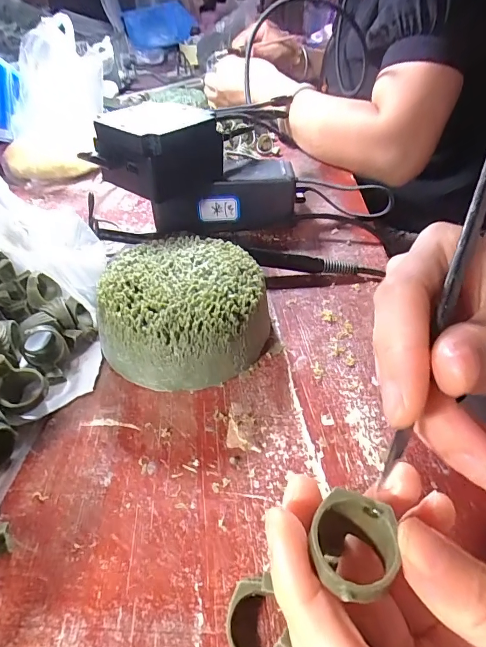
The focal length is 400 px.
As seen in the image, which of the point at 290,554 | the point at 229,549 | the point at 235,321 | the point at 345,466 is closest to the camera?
the point at 290,554

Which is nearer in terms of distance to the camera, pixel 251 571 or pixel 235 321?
pixel 251 571

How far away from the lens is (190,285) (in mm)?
234

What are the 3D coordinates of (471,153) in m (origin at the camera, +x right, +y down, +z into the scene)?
(0.314, -0.234, 0.544)

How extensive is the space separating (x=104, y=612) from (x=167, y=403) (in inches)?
3.95

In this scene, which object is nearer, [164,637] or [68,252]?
[164,637]

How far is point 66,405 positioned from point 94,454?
40mm

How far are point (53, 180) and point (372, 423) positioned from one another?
0.435 metres

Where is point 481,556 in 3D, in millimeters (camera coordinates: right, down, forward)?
(83, 81, 138)

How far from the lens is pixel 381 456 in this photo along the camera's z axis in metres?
0.200

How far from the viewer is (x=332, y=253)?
34.5 centimetres

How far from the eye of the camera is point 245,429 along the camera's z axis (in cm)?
21.4

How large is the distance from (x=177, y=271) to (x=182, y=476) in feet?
0.391

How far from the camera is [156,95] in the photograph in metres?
0.700

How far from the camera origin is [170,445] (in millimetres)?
207

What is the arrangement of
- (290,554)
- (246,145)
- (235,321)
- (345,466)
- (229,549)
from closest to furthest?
(290,554)
(229,549)
(345,466)
(235,321)
(246,145)

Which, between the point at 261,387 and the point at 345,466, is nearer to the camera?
the point at 345,466

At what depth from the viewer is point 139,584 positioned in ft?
0.526

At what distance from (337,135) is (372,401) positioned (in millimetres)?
359

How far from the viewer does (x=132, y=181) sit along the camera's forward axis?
1.016 ft

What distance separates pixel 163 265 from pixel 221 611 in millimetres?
182

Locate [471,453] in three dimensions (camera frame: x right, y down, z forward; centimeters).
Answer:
(6.8, 3.9, 11.8)

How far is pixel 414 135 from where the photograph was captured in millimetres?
430
